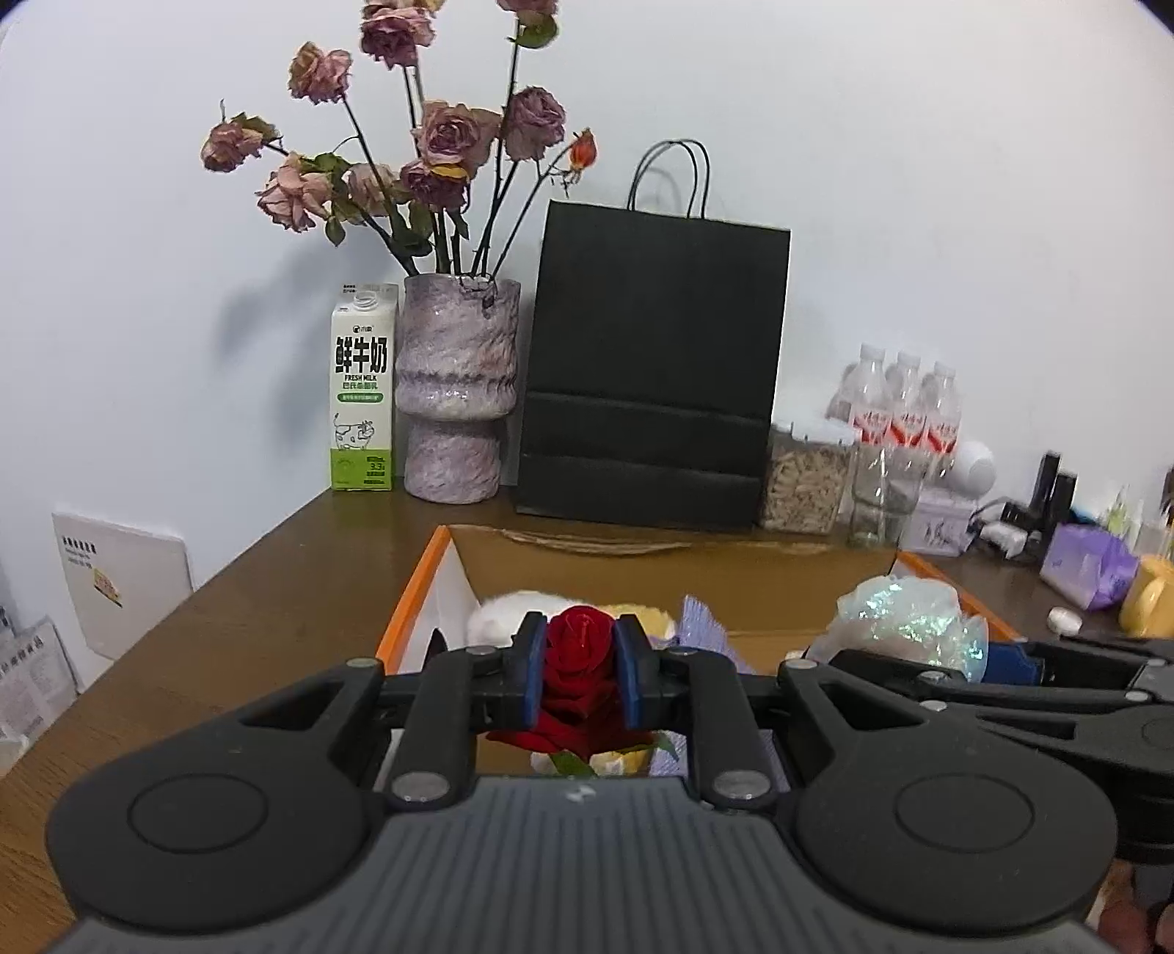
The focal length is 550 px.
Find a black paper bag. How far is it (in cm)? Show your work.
Position in the image: (654, 368)
Edges: (526, 357), (775, 380)
Size in the image = sqrt((775 - 526)**2 + (380 - 357)**2) = 250 px
True size ~ 25.1 cm
Depth = focal length * true size / size in the image = 550 * 25.1 / 250 = 55.2 cm
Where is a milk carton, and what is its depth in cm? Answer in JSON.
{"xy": [362, 390], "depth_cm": 55.3}
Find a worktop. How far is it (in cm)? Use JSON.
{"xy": [294, 588], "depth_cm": 36.9}
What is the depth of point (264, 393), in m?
0.652
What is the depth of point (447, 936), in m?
0.036
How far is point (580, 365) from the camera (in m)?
0.532
